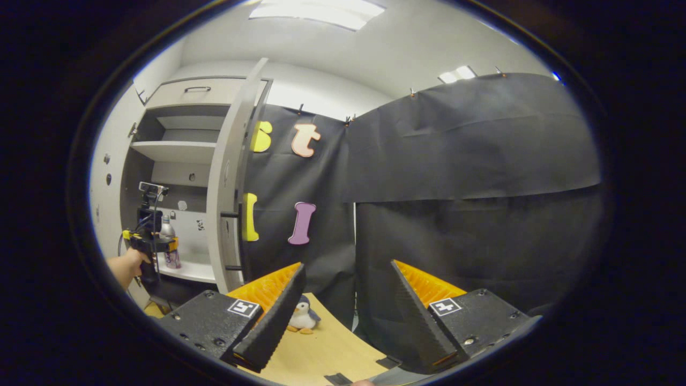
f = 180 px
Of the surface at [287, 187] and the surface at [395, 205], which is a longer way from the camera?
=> It would be the surface at [287, 187].
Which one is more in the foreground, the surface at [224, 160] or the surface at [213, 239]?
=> That would be the surface at [213, 239].
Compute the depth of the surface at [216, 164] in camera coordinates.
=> It's roughly 0.173m from the lens.
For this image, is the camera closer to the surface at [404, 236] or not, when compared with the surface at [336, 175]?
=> Yep.
